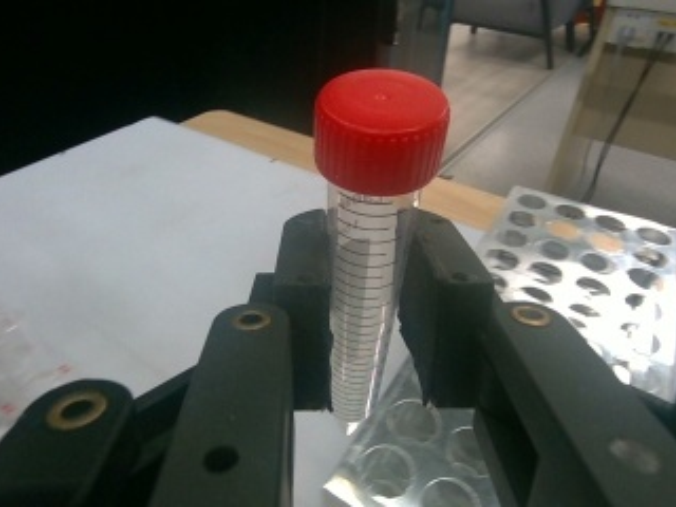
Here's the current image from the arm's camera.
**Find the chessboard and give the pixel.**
I can't spot any chessboard.

**Checking: how far is the point at (607,138) from my camera right now? Reply in plain English.**
The distance between the lens and the point at (607,138) is 1335 mm.

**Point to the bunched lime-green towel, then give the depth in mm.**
I can't find the bunched lime-green towel in this picture.

**Give a pixel on the red screw cap, and its distance along the optical axis in mm.**
(381,136), 57 mm

**Depth ordering question: the point at (100,320) in front of the point at (284,32) relative to the camera?**
Yes

